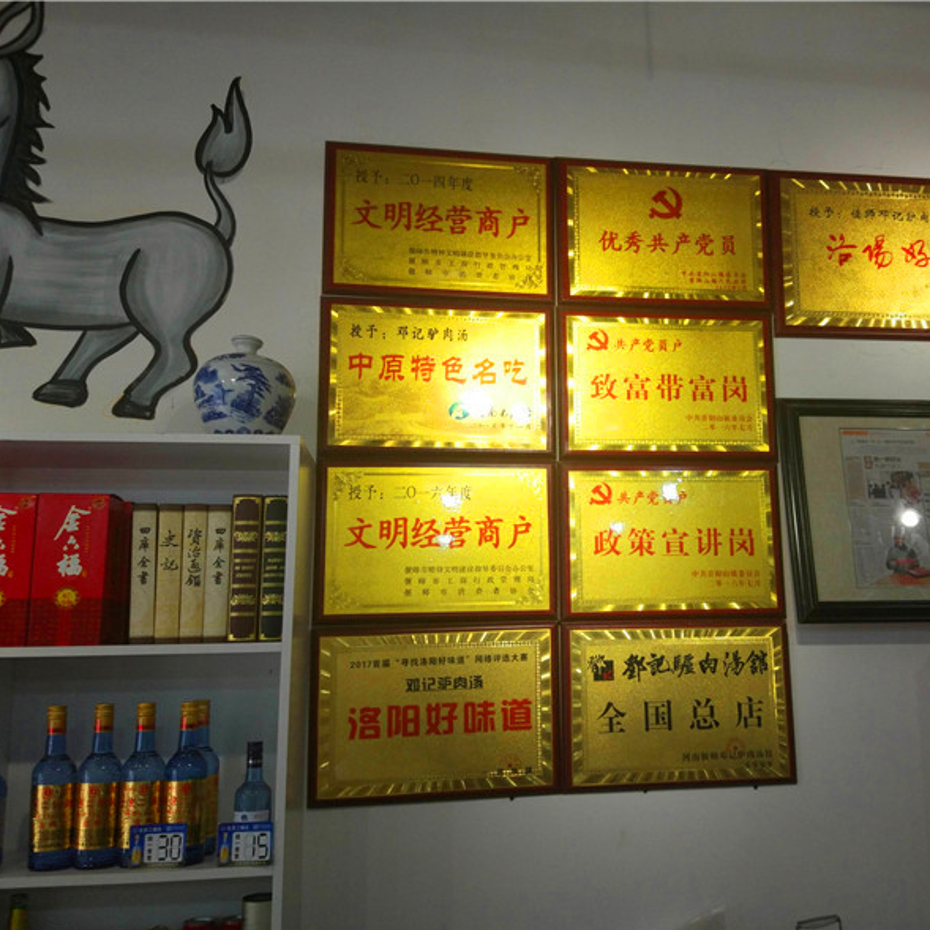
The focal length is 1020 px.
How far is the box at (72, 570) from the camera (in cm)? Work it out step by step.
Endpoints: (83, 494), (77, 645)
True span ≈ 26.8 cm
Apparent span = √((83 - 77)² + (645 - 494)²) = 151 px
Depth = focal length × true span / apparent span = 1020 × 26.8 / 151 = 181.0 cm
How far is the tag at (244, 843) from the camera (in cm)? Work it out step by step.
Endpoints: (217, 843), (273, 843)
True span ≈ 9.4 cm
Apparent span = 273 - 217 = 56 px
Depth = focal length × true span / apparent span = 1020 × 9.4 / 56 = 171.2 cm
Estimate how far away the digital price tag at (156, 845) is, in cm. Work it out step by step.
Endpoints: (126, 849), (187, 849)
True span ≈ 10.1 cm
Apparent span = 187 - 126 = 61 px
Depth = focal length × true span / apparent span = 1020 × 10.1 / 61 = 168.9 cm
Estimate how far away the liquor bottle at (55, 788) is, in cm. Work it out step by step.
Endpoints: (57, 704), (49, 871)
True span ≈ 28.8 cm
Apparent span = √((57 - 49)² + (871 - 704)²) = 167 px
Depth = focal length × true span / apparent span = 1020 × 28.8 / 167 = 175.9 cm
